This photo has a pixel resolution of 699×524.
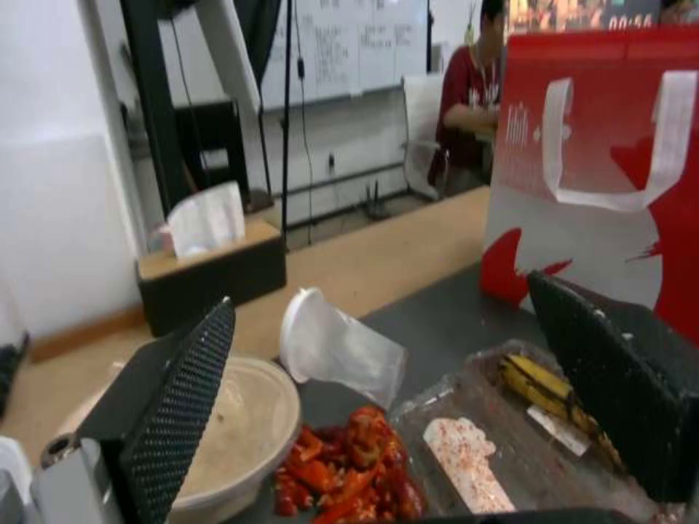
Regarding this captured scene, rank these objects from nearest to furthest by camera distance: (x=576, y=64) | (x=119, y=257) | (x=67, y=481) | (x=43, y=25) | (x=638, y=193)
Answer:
1. (x=67, y=481)
2. (x=638, y=193)
3. (x=576, y=64)
4. (x=43, y=25)
5. (x=119, y=257)

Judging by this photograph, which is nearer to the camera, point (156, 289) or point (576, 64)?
point (576, 64)

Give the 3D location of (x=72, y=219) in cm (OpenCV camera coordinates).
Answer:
(-40.1, -5.3, 51.3)

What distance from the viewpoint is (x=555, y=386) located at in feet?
1.20

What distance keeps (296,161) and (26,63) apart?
2.39 meters

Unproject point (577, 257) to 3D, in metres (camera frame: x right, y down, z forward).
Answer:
(0.289, -0.010, 0.443)

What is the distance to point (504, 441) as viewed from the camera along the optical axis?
338mm

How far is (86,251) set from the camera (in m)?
0.54

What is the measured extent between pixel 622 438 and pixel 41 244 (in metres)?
0.66

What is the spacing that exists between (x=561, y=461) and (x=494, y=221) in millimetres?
267

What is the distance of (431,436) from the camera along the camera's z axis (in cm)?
34.9

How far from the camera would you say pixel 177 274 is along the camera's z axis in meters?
0.54

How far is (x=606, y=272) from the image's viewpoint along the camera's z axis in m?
0.42

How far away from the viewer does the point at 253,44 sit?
45.07 inches

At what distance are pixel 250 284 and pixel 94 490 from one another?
561mm

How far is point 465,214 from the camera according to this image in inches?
31.63

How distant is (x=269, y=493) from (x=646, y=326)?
1.073 feet

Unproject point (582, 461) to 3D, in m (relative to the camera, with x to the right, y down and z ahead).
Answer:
(0.221, 0.137, 0.332)

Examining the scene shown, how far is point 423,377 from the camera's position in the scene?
0.43 metres

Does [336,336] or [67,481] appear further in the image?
[336,336]

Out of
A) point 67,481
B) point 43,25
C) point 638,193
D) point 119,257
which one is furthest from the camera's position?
point 119,257

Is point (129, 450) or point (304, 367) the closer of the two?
point (129, 450)

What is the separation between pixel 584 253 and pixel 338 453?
34.9 centimetres
